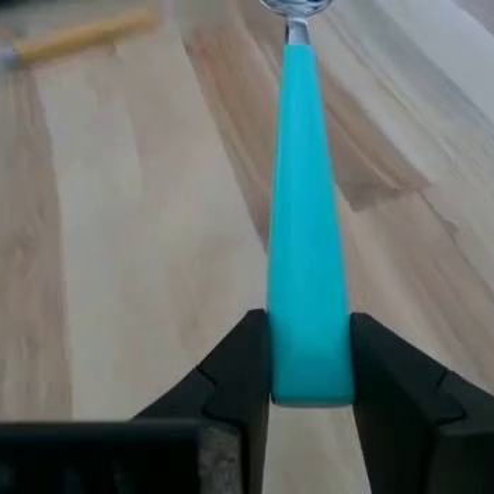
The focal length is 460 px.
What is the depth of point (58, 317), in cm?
18.8
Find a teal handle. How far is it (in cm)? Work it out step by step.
Pixel: (308, 288)
Endpoints: (271, 227), (337, 224)
Size in the image = sqrt((337 - 271)^2 + (227 - 224)^2) = 66 px
Real size ≈ 1.6 cm
Distance from the camera = focal length * real size / size in the image = 460 * 1.6 / 66 = 11.2 cm
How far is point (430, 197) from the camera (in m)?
0.204
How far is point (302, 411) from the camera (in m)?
0.156
